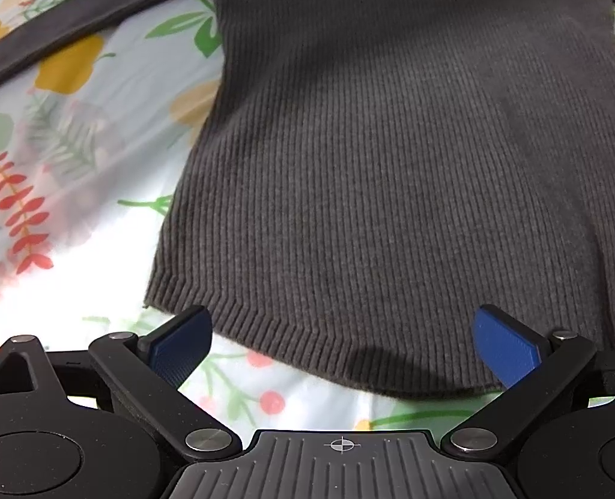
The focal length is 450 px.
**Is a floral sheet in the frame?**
Yes

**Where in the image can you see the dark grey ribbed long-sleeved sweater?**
(399, 140)

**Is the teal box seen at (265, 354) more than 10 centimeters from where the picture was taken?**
No teal box in view, so I can't say.

